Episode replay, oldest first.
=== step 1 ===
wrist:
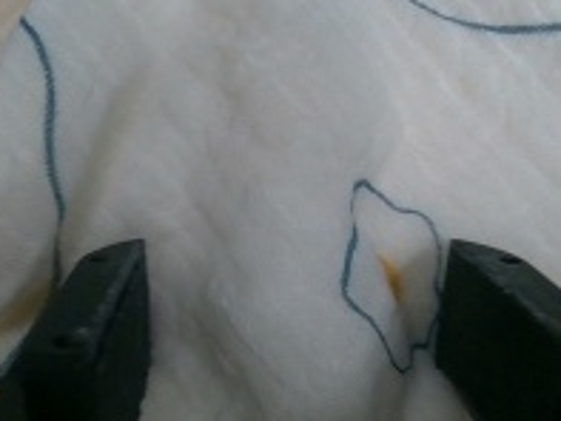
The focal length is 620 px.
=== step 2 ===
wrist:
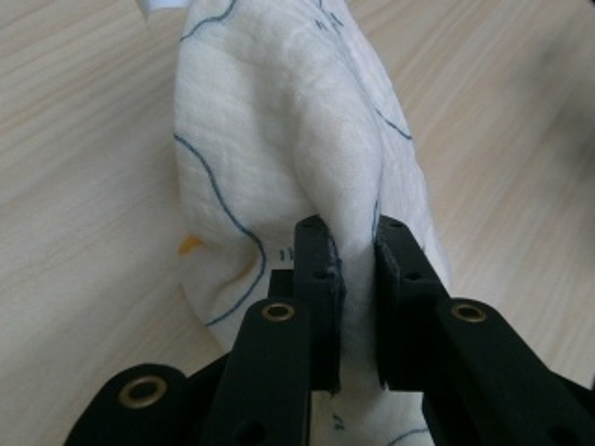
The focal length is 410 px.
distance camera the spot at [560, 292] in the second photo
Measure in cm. Roughly 20.9 centimetres.
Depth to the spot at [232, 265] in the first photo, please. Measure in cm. Roughly 9.3 centimetres.
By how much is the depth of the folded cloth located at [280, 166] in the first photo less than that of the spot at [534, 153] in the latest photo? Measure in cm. 13.9 centimetres.
